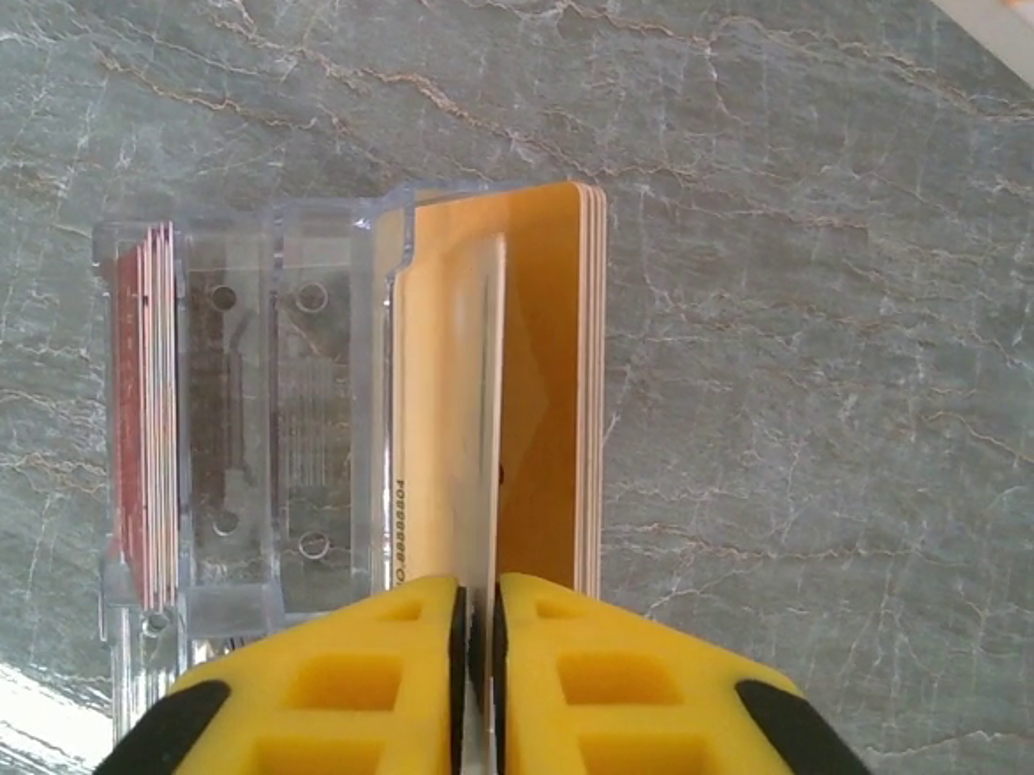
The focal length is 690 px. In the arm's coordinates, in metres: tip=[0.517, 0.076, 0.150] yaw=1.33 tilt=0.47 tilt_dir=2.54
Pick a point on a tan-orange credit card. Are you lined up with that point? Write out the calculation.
Tan-orange credit card: at (539, 370)
Spot straight below the gripper: (481, 605)
Gap right in the image ~ 0.012 m
Gap up in the image ~ 0.031 m
Image right, in the arm's axes = (cos(yaw), sin(yaw)) = (cos(1.33), sin(1.33)) = (0.238, 0.971)
Image up, in the arm's axes = (-sin(yaw), cos(yaw)) = (-0.971, 0.238)
Move = gap right * image right + gap up * image up = 0.012 * (0.238, 0.971) + 0.031 * (-0.971, 0.238) = (-0.027, 0.019) m
Goal = tip + move = (0.517, 0.076) + (-0.027, 0.019) = (0.490, 0.095) m
Distance to move = sqrt((-0.027)**2 + 0.019**2) = 0.033 m
Lined up (within 0.02 m)? 0.033 >= 0.02, so no
